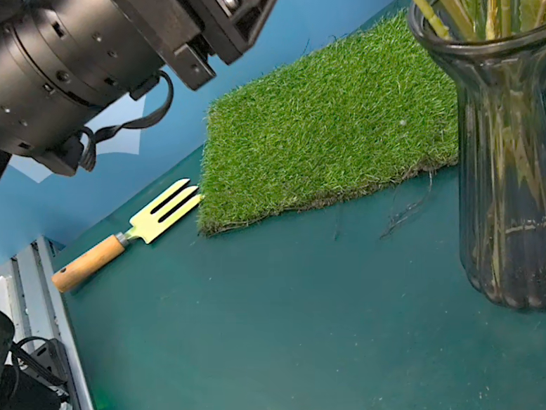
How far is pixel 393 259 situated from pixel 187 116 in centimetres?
45.0

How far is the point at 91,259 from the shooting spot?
2.090 ft

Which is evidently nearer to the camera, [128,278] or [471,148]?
[471,148]

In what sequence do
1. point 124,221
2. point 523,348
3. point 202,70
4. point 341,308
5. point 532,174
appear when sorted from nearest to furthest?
point 202,70 < point 532,174 < point 523,348 < point 341,308 < point 124,221

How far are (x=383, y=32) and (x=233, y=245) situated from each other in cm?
41.3

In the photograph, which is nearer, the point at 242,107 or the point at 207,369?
the point at 207,369

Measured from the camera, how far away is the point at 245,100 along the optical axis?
76.8cm

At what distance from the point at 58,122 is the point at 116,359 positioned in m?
0.317

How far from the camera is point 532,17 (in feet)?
0.858

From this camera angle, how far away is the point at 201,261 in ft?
1.850

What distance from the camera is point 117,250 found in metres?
0.644

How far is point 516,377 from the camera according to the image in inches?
12.08

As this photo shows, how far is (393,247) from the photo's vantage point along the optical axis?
0.447 metres

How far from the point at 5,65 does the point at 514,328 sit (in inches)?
13.73

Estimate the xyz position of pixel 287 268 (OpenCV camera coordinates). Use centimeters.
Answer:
(1.8, 6.3, 49.5)

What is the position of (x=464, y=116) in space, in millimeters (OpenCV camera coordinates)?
(119, -51, 280)

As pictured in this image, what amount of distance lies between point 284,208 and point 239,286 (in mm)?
104

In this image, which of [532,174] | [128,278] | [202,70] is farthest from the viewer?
[128,278]

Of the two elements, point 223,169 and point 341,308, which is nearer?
point 341,308

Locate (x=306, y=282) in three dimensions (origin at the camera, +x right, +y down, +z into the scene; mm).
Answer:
(36, 72, 467)

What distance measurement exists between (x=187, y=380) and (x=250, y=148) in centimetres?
32.5

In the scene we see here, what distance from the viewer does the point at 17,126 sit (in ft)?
0.861

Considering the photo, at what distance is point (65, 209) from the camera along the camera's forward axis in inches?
29.81
